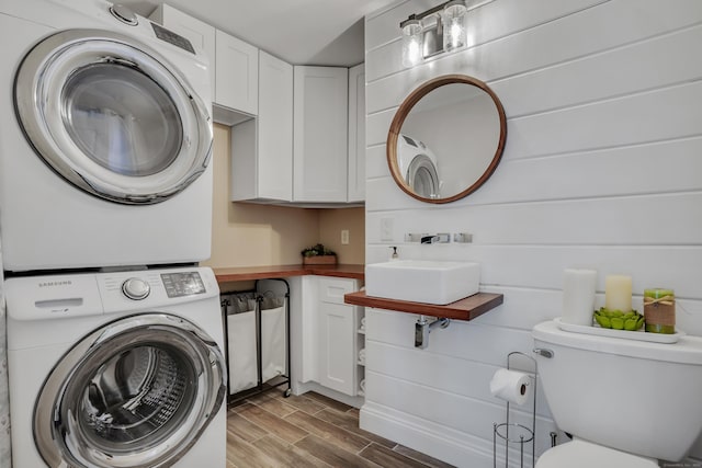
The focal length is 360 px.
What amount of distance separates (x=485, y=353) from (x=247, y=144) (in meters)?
1.98

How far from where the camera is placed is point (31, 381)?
1.05 meters

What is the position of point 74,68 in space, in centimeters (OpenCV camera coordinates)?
(-93, -56, 120)

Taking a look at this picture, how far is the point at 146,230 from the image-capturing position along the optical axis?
1370 millimetres

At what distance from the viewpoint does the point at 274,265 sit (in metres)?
2.82

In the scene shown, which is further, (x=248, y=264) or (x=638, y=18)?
(x=248, y=264)

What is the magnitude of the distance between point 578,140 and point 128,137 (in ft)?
5.77

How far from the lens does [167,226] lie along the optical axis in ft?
4.68

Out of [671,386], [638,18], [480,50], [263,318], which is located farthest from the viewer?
[263,318]

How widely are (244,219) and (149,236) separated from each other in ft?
4.40

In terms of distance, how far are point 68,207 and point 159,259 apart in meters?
0.35

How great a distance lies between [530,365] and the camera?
152 centimetres

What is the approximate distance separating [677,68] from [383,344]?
1715 millimetres

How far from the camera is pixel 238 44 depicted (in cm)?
227

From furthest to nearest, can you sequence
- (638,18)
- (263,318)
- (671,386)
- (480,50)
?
(263,318) → (480,50) → (638,18) → (671,386)

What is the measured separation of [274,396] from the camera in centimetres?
248

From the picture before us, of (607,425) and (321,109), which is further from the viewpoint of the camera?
(321,109)

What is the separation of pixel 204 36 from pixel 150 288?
5.15ft

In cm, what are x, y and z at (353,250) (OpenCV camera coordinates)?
(2, 14, 294)

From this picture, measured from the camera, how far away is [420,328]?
157 cm

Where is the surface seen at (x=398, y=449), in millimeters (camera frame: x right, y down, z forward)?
(248, 1123, 1848)

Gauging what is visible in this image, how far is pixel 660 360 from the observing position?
3.45ft

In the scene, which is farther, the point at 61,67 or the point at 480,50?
the point at 480,50
